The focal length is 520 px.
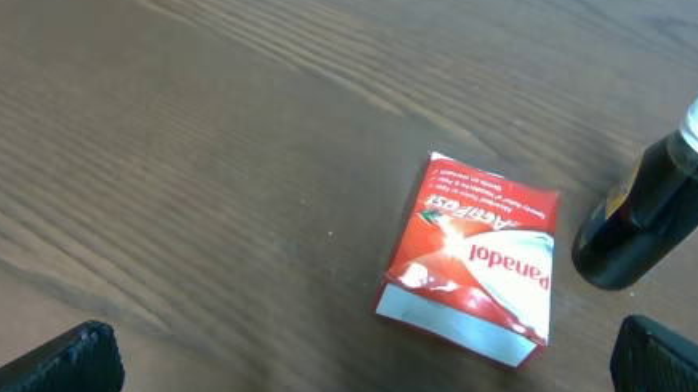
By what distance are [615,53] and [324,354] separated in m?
0.34

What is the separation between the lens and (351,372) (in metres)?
0.23

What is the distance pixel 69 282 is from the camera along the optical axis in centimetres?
23.2

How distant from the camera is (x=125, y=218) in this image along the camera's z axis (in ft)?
0.84

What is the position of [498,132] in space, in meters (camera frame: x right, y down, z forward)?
(0.096, -0.042, 0.332)

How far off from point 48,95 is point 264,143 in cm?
12.8

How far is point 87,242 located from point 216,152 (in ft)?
0.26

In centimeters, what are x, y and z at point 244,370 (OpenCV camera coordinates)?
(-4.3, 7.2, 22.0)

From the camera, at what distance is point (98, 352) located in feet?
0.30

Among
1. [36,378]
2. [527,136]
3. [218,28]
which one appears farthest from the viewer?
[218,28]

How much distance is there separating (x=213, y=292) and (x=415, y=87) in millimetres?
192

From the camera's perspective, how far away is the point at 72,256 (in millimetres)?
240

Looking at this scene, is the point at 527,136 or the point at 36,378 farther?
the point at 527,136

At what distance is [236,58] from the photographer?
340 mm

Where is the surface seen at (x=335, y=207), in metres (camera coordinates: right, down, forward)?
(-0.007, 0.006, 0.278)

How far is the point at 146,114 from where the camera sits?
0.980ft

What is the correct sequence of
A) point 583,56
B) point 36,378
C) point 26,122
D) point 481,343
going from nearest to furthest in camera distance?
point 36,378
point 481,343
point 26,122
point 583,56

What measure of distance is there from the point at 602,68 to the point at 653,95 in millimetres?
42

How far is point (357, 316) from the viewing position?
0.24 m

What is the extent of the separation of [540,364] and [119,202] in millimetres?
215

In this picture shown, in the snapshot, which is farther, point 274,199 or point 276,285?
point 274,199

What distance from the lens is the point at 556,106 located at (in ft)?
1.17

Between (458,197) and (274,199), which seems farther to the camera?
(274,199)
